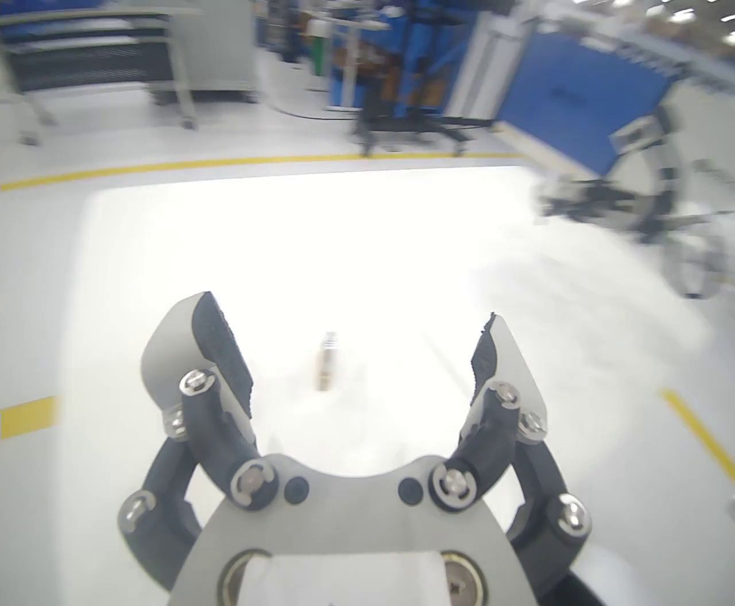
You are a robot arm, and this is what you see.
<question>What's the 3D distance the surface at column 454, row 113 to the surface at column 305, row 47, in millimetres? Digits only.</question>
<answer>2979</answer>
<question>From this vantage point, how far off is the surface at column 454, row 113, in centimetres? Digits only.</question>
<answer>304.8</answer>
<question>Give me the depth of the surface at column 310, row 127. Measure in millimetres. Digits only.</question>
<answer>2550</answer>
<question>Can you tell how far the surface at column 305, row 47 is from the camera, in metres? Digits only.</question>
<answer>4.195</answer>
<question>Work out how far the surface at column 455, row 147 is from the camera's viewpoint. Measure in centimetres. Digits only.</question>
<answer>264.0</answer>
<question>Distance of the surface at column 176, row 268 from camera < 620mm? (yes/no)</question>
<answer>yes</answer>
